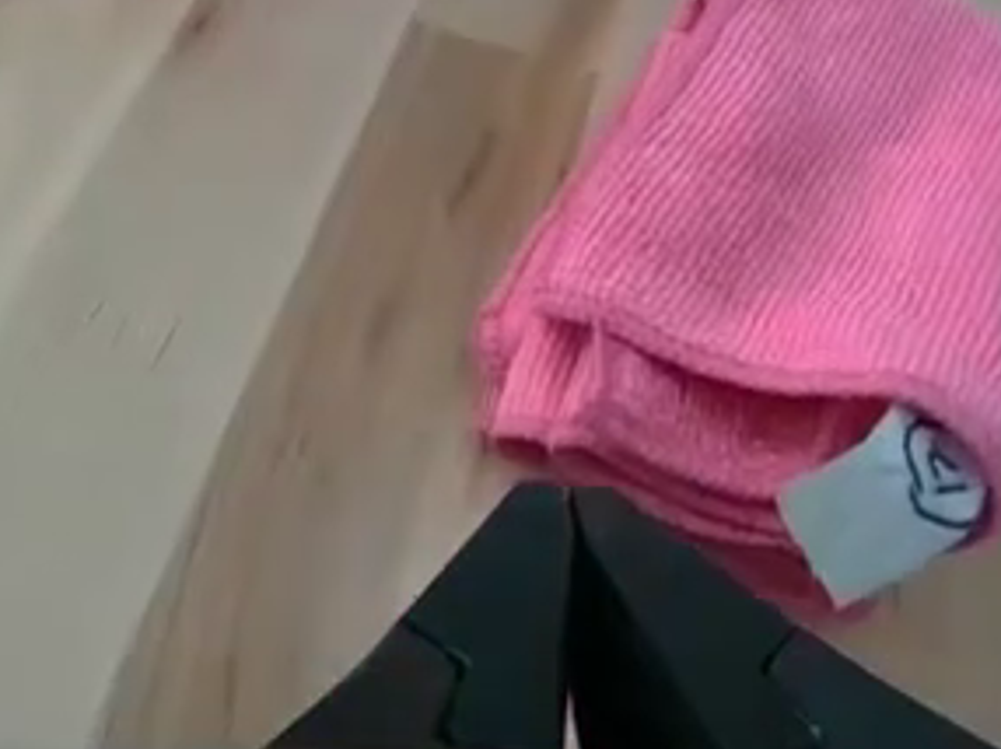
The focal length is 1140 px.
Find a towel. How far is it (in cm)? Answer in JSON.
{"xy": [806, 229], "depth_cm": 19.7}
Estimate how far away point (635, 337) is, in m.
0.182
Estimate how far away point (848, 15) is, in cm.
22.6
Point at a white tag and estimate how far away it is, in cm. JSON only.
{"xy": [887, 505], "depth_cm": 17.7}
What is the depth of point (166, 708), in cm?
16.6
